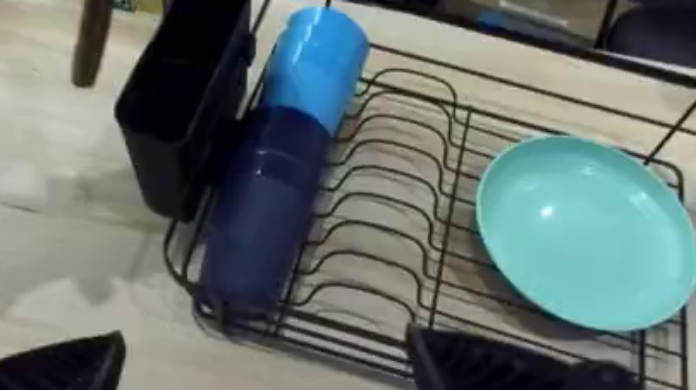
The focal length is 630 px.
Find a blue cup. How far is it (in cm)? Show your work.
Pixel: (305, 64)
Endpoints: (276, 45), (357, 83)
Size in the image = √((357 - 276)² + (83 - 45)²) = 89 px
Actual size ≈ 7.0 cm
Depth = focal length × actual size / size in the image = 630 × 7.0 / 89 = 49.6 cm
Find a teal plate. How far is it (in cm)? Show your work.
Pixel: (588, 231)
Endpoints: (485, 172), (690, 295)
Size in the image = √((690 - 485)² + (295 - 172)²) = 239 px
Actual size ≈ 17.6 cm
Depth = focal length × actual size / size in the image = 630 × 17.6 / 239 = 46.4 cm
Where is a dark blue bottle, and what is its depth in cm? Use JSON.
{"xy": [258, 212], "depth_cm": 42.2}
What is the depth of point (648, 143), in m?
0.581
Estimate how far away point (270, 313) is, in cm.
43.3
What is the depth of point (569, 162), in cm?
52.8
